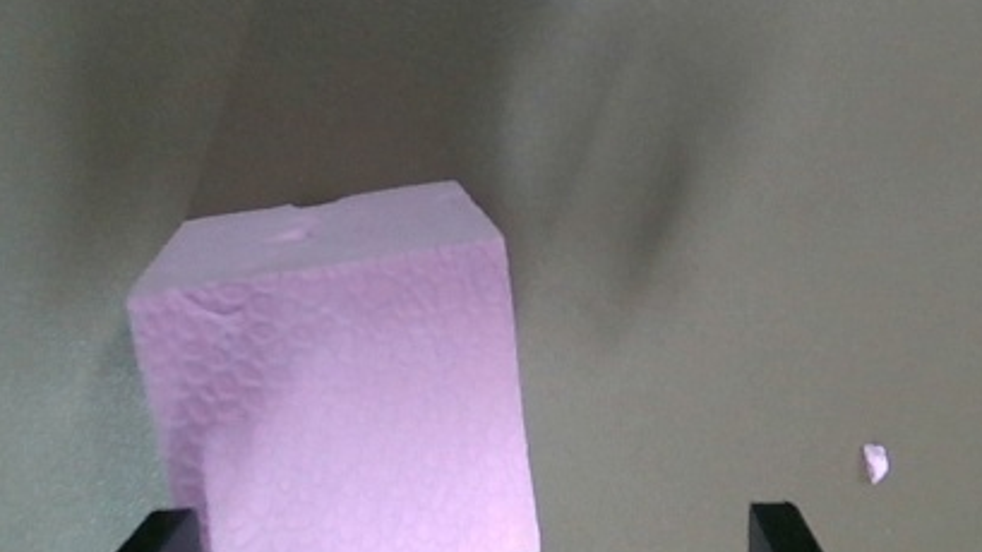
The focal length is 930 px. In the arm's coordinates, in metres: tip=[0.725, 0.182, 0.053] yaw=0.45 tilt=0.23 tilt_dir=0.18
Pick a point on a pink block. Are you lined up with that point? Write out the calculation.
Pink block: pixel (327, 349)
Spot straight below the gripper: (477, 517)
Error right in the image ≈ -0.023 m
Error up in the image ≈ 0.035 m
Image right, in the arm's axes = (cos(yaw), sin(yaw)) = (cos(0.45), sin(0.45)) = (0.900, 0.435)
Image up, in the arm's axes = (-sin(yaw), cos(yaw)) = (-0.435, 0.900)
Move = error right * image right + error up * image up = -0.023 * (0.900, 0.435) + 0.035 * (-0.435, 0.900) = (-0.036, 0.021) m
New position = tip + move = (0.725, 0.182) + (-0.036, 0.021) = (0.689, 0.203) m
Length of the move = sqrt((-0.036)^2 + 0.021^2) = 0.042 m
Lined up (within 0.02 m)? 0.042 >= 0.02, so no
